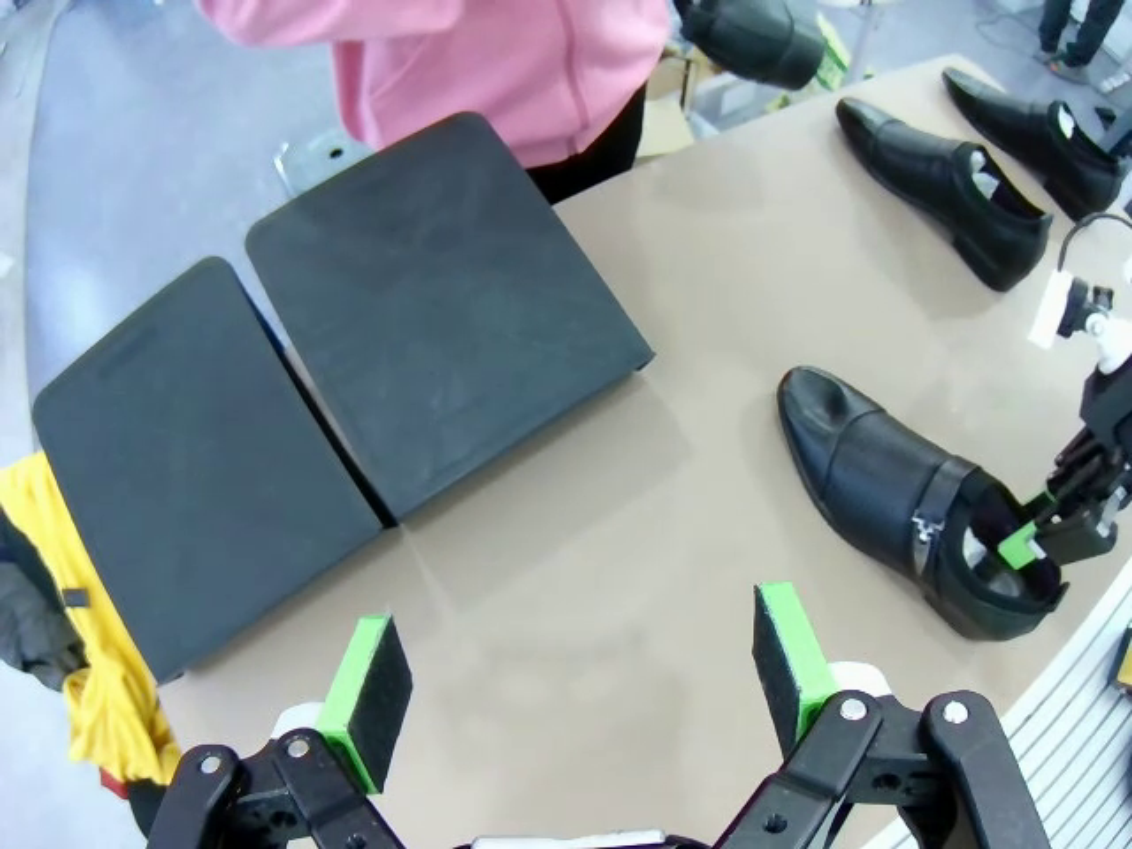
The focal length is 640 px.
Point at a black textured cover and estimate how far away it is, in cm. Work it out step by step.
Position in the image: (450, 319)
Edge pixels: (314, 379), (559, 225)
Size in pixels = √((559 − 314)² + (379 − 225)²) = 289 px
True size ≈ 21.1 cm
Distance from the camera = focal length × true size ÷ size in pixels = 640 × 21.1 ÷ 289 = 46.7 cm
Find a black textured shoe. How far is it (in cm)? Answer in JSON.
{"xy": [948, 177], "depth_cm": 49.8}
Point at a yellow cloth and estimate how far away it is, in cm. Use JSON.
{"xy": [119, 726], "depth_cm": 72.7}
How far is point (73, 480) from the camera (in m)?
0.38
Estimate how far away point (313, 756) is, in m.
0.09
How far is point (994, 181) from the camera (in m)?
0.50
